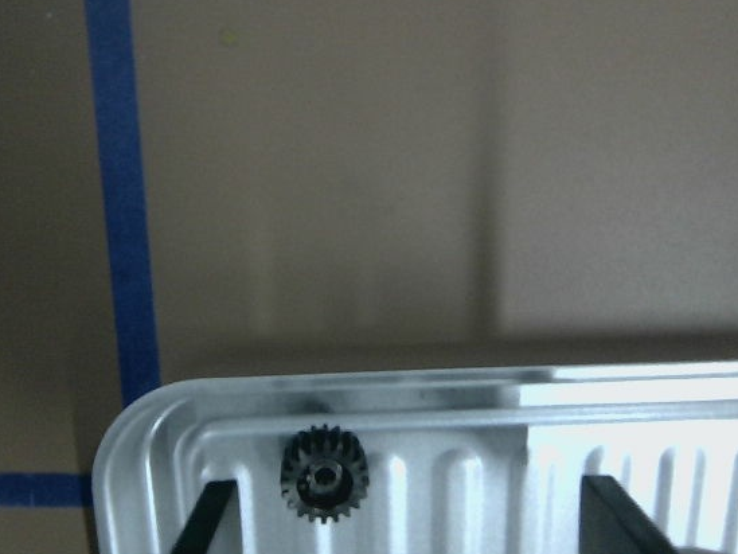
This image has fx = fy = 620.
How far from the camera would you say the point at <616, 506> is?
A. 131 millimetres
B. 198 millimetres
A. 131 millimetres

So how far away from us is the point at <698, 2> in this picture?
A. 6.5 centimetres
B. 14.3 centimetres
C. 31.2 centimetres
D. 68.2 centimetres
B. 14.3 centimetres

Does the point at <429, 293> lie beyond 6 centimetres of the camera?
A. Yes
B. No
A. Yes

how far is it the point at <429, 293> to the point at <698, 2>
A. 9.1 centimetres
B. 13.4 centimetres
A. 9.1 centimetres

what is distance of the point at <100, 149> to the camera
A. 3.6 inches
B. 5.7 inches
B. 5.7 inches

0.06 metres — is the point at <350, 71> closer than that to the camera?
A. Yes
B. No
B. No

